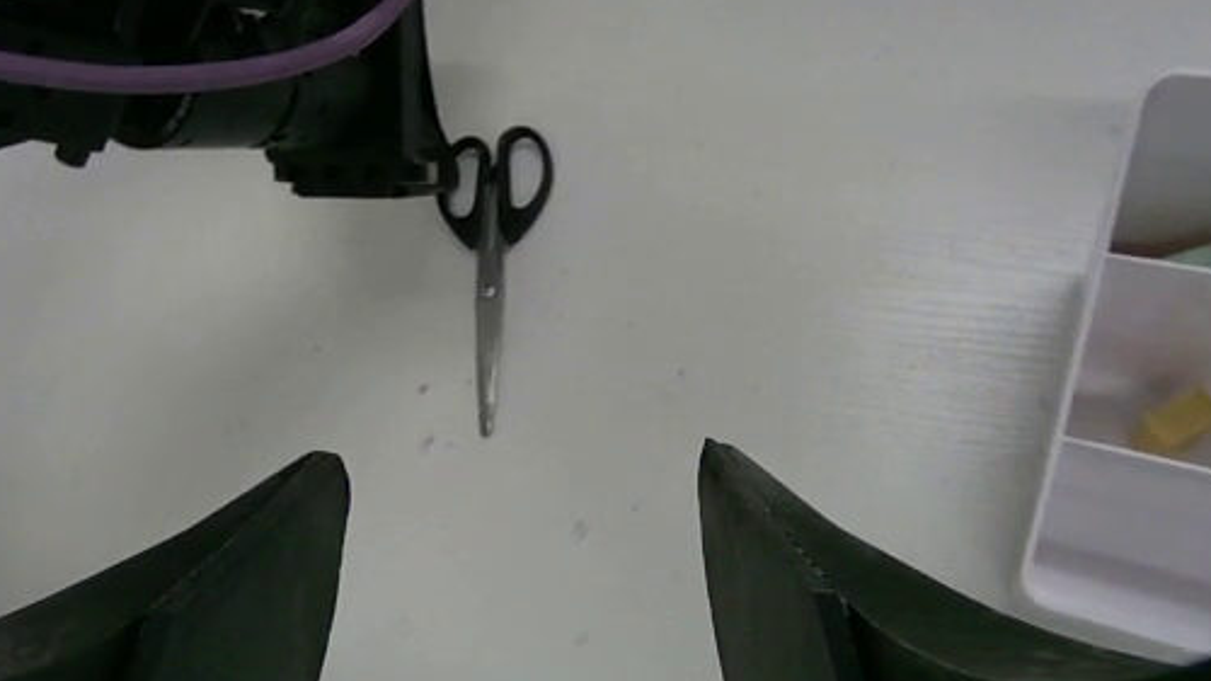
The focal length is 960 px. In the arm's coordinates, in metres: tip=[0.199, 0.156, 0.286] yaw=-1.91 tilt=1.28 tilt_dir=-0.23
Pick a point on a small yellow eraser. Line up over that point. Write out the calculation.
Small yellow eraser: at (1180, 418)
Where the gripper would land: (786, 624)
Offset right in the picture ~ 0.146 m
Offset up in the picture ~ 0.059 m
Picture right, in the arm's axes = (cos(yaw), sin(yaw)) = (cos(-1.91), sin(-1.91)) = (-0.333, -0.943)
Picture up, in the arm's axes = (-sin(yaw), cos(yaw)) = (0.943, -0.333)
Move = offset right * picture right + offset up * picture up = 0.146 * (-0.333, -0.943) + 0.059 * (0.943, -0.333) = (0.007, -0.157) m
Goal = tip + move = (0.199, 0.156) + (0.007, -0.157) = (0.206, -0.001) m
Length of the move = sqrt(0.007**2 + (-0.157)**2) = 0.157 m
Lined up to begin with (within 0.02 m)? 0.157 >= 0.02, so no
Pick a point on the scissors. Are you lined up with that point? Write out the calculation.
Scissors: at (490, 301)
Where the gripper would land: (786, 624)
Offset right in the picture ~ -0.127 m
Offset up in the picture ~ 0.159 m
Picture right, in the arm's axes = (cos(yaw), sin(yaw)) = (cos(-1.91), sin(-1.91)) = (-0.333, -0.943)
Picture up, in the arm's axes = (-sin(yaw), cos(yaw)) = (0.943, -0.333)
Move = offset right * picture right + offset up * picture up = -0.127 * (-0.333, -0.943) + 0.159 * (0.943, -0.333) = (0.192, 0.067) m
Goal = tip + move = (0.199, 0.156) + (0.192, 0.067) = (0.391, 0.223) m
Length of the move = sqrt(0.192**2 + 0.067**2) = 0.203 m
Lined up (within 0.02 m)? 0.203 >= 0.02, so no
